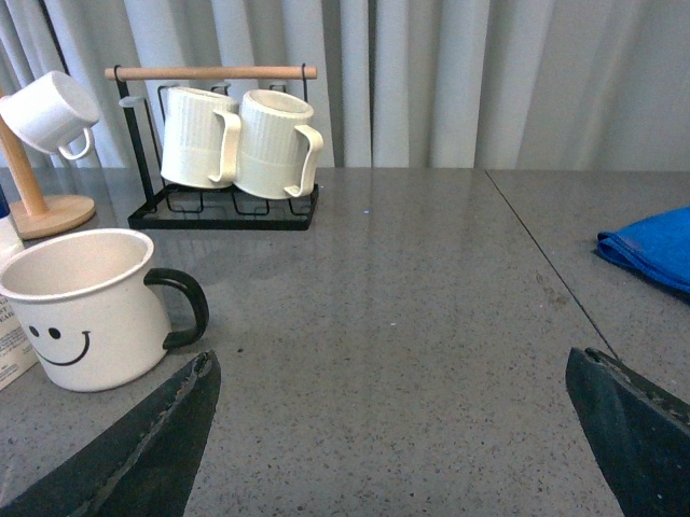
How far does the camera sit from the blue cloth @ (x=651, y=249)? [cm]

about 40.7 cm

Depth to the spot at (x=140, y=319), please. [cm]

about 27.8 cm

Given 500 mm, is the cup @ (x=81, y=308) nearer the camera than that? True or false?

true

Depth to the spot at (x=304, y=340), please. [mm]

about 332 mm

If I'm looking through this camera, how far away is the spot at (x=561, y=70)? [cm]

about 62.6 cm

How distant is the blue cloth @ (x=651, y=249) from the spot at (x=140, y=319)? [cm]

about 44.8 cm

